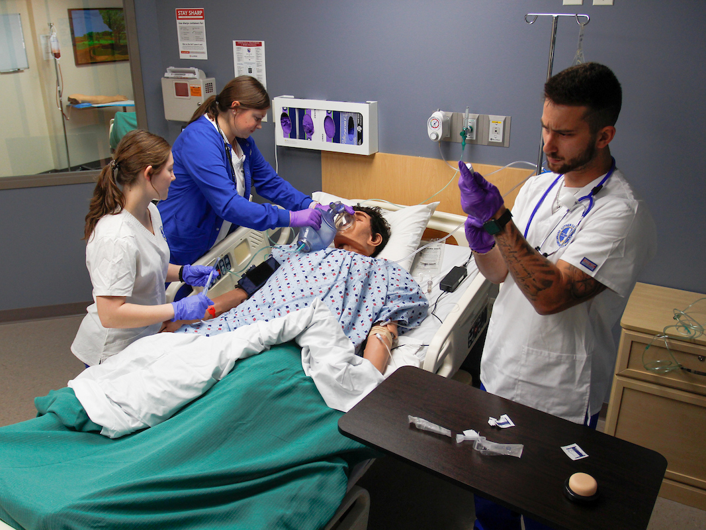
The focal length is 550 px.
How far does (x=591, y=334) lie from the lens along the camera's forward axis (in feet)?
5.00

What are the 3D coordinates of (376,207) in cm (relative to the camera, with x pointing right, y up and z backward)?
(12, 30, -291)

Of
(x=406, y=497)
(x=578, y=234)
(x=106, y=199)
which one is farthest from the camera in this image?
(x=406, y=497)

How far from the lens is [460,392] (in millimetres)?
1464

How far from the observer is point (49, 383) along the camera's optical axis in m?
2.99

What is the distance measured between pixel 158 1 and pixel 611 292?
3317mm

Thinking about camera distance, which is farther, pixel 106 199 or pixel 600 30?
pixel 600 30

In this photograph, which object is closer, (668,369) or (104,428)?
(104,428)

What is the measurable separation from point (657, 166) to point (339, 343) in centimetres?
159

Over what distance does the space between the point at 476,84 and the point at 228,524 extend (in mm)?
2189

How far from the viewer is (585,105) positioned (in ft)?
4.41

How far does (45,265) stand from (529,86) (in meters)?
3.19

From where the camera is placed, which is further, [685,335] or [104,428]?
[685,335]

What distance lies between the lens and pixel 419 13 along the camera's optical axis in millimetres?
2723

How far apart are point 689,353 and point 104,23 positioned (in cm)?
371

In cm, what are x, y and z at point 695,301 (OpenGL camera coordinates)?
(143, -15, -233)

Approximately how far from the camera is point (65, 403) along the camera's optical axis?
164 cm

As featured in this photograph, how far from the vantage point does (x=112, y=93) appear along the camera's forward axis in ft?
12.1

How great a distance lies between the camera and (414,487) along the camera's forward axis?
2311 mm

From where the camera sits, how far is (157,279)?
6.76 feet

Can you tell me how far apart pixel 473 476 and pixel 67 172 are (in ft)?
11.2

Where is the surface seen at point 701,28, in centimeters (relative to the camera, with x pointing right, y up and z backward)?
(135, 91, -217)

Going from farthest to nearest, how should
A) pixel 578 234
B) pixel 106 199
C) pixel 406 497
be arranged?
1. pixel 406 497
2. pixel 106 199
3. pixel 578 234
